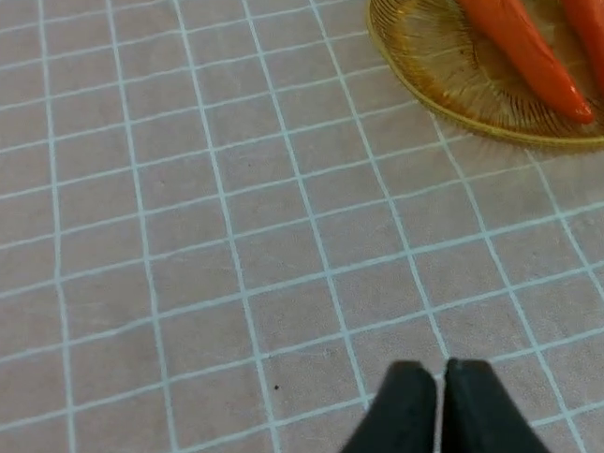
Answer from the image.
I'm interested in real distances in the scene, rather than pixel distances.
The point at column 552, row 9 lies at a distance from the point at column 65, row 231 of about 0.359 metres.
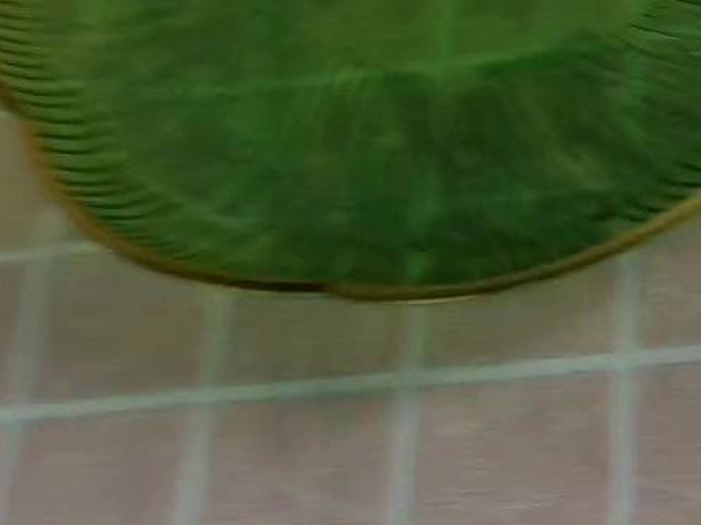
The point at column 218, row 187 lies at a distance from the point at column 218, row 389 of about 0.046 metres.
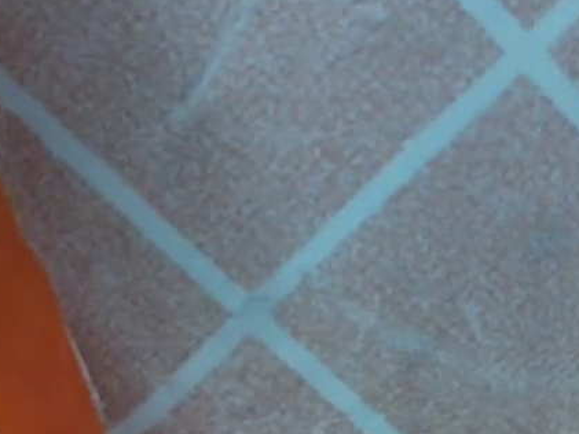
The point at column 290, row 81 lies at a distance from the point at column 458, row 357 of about 0.036 metres.
